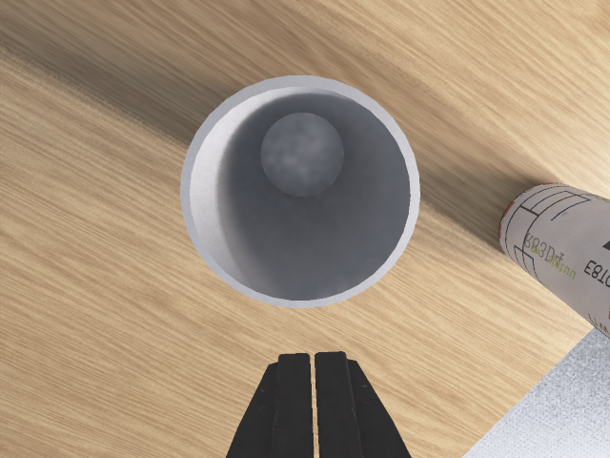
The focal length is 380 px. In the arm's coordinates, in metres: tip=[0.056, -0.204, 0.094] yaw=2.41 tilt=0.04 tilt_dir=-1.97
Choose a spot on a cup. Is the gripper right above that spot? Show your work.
Cup: pixel (299, 191)
Spot straight below the gripper: (307, 190)
Error right in the image ≈ -0.005 m
Error up in the image ≈ 0.000 m
Image right, in the arm's axes = (cos(yaw), sin(yaw)) = (cos(2.41), sin(2.41)) = (-0.744, 0.668)
Image up, in the arm's axes = (-sin(yaw), cos(yaw)) = (-0.668, -0.744)
Move = error right × image right + error up × image up = -0.005 × (-0.744, 0.668) + 0.000 × (-0.668, -0.744) = (0.004, -0.003) m
Goal = tip + move = (0.056, -0.204) + (0.004, -0.003) = (0.060, -0.207) m
Length of the move = √(0.004² + (-0.003)²) = 0.005 m
Lined up (within 0.02 m)? 0.005 < 0.02, so yes
